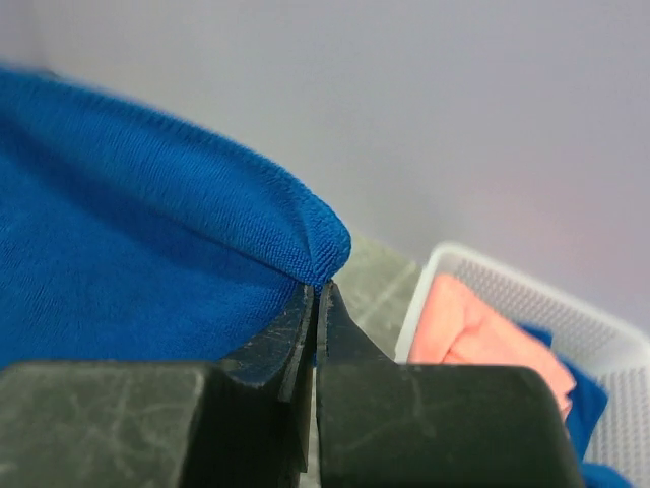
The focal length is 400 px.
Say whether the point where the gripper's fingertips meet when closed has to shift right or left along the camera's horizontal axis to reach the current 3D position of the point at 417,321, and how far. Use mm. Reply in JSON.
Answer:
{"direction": "right", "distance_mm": 113}

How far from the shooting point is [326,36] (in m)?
0.480

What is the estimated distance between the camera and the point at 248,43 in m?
0.536

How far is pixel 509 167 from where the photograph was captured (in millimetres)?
493

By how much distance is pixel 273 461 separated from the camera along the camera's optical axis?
62 millimetres

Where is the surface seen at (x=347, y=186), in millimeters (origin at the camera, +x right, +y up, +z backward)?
(24, 89, -645)

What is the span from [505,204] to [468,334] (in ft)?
0.602

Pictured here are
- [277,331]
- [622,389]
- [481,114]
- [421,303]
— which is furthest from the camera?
[622,389]

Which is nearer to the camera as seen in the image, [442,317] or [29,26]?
[442,317]

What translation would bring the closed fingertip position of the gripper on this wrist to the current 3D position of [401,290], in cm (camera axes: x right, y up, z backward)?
(11.8, -6.0, -50.4)

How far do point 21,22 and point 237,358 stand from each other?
0.954 m

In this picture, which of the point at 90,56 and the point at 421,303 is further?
the point at 90,56

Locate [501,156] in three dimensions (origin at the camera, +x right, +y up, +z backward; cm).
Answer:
(20.6, 10.5, -48.7)

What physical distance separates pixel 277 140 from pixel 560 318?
51.4 centimetres

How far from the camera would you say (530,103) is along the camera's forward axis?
0.428 meters

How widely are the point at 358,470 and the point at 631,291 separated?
0.653 metres

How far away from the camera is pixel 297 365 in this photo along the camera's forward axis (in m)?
0.075

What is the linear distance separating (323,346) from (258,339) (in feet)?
0.051

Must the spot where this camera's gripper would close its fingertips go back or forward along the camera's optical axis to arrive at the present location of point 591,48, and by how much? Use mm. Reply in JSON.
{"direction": "forward", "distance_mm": 220}

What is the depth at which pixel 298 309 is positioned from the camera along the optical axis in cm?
11.1

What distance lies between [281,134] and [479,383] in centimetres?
63.0

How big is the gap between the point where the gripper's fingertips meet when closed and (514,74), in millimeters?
383

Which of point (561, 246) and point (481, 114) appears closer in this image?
point (481, 114)

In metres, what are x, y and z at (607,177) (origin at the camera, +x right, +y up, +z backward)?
(0.310, 0.073, -0.445)

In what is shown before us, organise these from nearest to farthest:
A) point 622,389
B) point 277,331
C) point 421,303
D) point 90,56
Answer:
point 277,331 < point 421,303 < point 622,389 < point 90,56

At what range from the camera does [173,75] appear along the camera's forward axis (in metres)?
0.645

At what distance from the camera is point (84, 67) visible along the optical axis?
2.413ft
